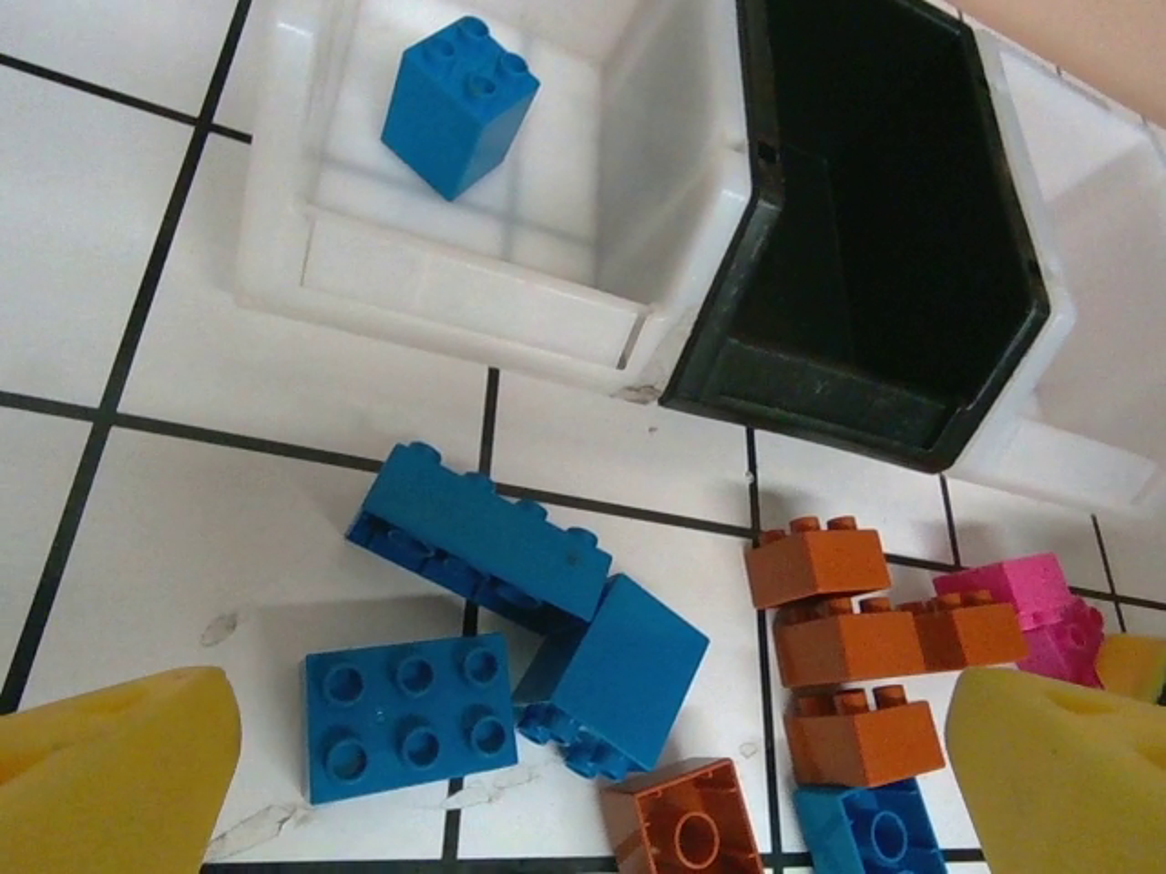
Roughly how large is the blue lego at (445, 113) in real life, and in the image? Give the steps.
Real size ≈ 4.8 cm
Endpoints: (402, 159), (505, 51)
Size in the image = √((505 − 402)² + (159 − 51)²) = 149 px
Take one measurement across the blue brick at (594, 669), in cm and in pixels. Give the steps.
Real size ≈ 3.9 cm
Endpoints: (550, 637), (671, 724)
Size in the image = √((671 − 550)² + (724 − 637)²) = 149 px
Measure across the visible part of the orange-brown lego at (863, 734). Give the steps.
Real size ≈ 2.5 cm
Endpoints: (858, 691), (870, 785)
Size in the image = √((870 − 858)² + (785 − 691)²) = 95 px
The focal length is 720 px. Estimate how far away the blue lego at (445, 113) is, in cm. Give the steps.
Distance = focal length × real size ÷ size in the image = 720 × 4.8 ÷ 149 = 23.2 cm
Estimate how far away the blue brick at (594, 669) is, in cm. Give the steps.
Distance = focal length × real size ÷ size in the image = 720 × 3.9 ÷ 149 = 18.8 cm
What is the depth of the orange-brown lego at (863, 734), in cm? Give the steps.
Distance = focal length × real size ÷ size in the image = 720 × 2.5 ÷ 95 = 18.9 cm
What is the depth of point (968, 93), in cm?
27.7
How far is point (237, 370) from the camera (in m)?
0.20
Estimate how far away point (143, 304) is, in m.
0.19
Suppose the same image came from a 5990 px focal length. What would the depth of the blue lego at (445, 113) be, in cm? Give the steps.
Distance = focal length × real size ÷ size in the image = 5990 × 4.8 ÷ 149 = 193.0 cm
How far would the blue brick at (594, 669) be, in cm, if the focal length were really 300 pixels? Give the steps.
Distance = focal length × real size ÷ size in the image = 300 × 3.9 ÷ 149 = 7.9 cm
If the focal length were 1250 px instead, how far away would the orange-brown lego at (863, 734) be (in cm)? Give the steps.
Distance = focal length × real size ÷ size in the image = 1250 × 2.5 ÷ 95 = 32.9 cm
